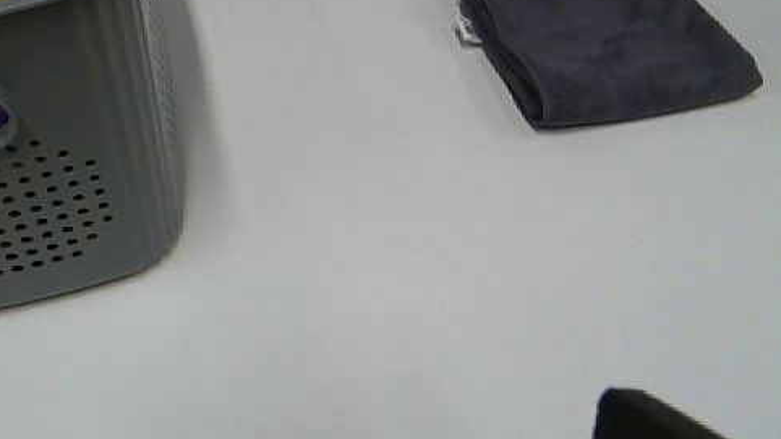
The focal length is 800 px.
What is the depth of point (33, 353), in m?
0.414
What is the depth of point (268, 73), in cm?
54.9
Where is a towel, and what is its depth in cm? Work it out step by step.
Location: (595, 38)
Endpoints: (485, 50), (705, 10)
Size in pixels = √((705 - 485)² + (50 - 10)²) = 224 px
Actual size ≈ 14.7 cm
Depth = focal length × actual size / size in pixels = 800 × 14.7 / 224 = 52.5 cm
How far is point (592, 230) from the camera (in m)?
0.448
